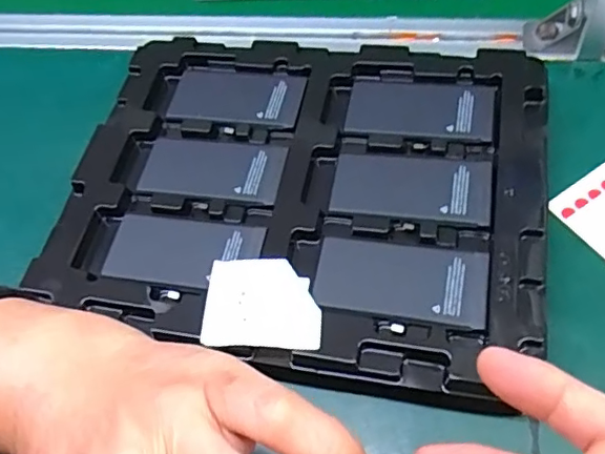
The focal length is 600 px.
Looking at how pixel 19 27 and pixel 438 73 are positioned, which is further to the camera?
pixel 19 27

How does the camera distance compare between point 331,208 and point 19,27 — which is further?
point 19,27

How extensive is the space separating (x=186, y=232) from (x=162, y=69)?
13.6 cm

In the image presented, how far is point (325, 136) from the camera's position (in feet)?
1.208

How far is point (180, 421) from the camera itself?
16.5cm

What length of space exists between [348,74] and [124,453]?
0.295 m

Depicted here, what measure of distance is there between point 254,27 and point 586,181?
0.881 ft

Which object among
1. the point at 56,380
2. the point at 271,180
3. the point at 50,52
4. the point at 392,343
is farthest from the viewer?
the point at 50,52

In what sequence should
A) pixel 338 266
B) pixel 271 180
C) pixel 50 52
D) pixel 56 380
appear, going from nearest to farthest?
pixel 56 380 < pixel 338 266 < pixel 271 180 < pixel 50 52

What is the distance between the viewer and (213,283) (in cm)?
32.3

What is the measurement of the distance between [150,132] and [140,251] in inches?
3.45

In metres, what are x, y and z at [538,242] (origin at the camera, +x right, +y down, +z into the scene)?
(0.122, 0.008, 0.309)

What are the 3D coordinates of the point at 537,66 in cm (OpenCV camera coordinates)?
(14.7, -10.0, 37.3)

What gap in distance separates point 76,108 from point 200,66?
174 millimetres

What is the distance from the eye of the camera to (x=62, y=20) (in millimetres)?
499

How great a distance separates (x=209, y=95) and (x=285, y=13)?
0.118 meters

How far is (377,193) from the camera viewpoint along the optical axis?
13.39 inches

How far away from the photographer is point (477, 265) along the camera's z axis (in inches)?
12.17

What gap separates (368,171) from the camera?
35.2 cm

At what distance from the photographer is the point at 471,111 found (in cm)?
36.1

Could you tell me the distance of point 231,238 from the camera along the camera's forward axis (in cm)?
33.6

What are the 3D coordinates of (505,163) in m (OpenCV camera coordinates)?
(0.117, -0.037, 0.342)

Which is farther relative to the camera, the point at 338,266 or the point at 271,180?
the point at 271,180
